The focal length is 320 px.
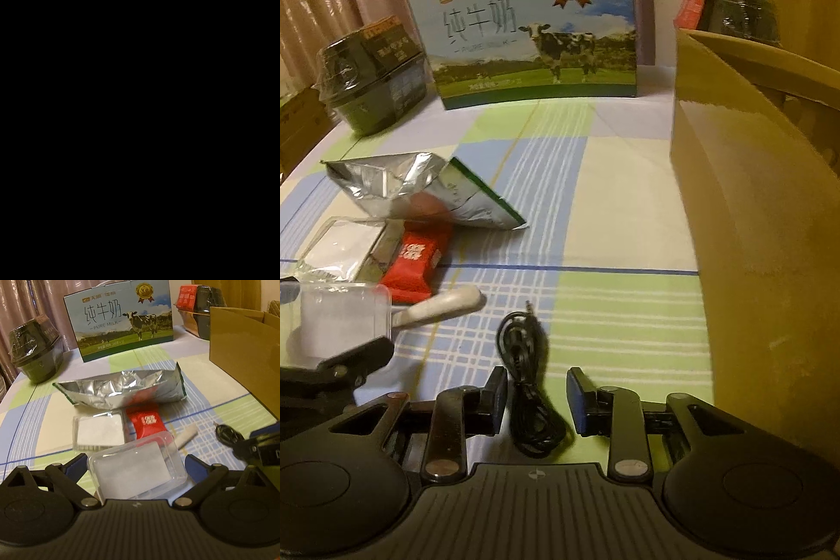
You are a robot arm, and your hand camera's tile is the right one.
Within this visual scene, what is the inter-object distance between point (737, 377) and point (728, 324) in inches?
1.09

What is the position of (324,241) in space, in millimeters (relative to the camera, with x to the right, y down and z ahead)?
(-191, -35, 212)

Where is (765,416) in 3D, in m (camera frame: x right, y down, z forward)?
(0.075, 0.046, 0.091)

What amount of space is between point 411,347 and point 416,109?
17.05 inches

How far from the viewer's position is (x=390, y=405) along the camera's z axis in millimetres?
77

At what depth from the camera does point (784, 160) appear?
0.080 meters

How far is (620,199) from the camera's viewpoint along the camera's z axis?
25.4 cm

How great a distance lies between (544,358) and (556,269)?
6.4cm

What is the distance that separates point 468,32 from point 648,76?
278 millimetres

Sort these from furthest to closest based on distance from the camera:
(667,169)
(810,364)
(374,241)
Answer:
(667,169), (374,241), (810,364)

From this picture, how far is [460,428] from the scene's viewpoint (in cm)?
7.0

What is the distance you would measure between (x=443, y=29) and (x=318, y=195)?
0.904ft

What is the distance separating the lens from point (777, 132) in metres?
0.080

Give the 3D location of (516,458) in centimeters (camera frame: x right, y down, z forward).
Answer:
(-2.2, 9.2, 14.7)

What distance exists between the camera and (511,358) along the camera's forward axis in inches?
6.83

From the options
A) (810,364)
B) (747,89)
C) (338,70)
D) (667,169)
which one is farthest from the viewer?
(338,70)

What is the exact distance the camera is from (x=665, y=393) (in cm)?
16.2

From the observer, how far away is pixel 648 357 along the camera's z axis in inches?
6.92

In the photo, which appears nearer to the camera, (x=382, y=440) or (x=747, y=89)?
(x=382, y=440)

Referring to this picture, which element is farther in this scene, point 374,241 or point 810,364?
point 374,241

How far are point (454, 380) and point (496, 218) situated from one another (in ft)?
0.384

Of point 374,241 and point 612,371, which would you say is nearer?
point 612,371

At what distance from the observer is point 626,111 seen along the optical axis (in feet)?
1.150
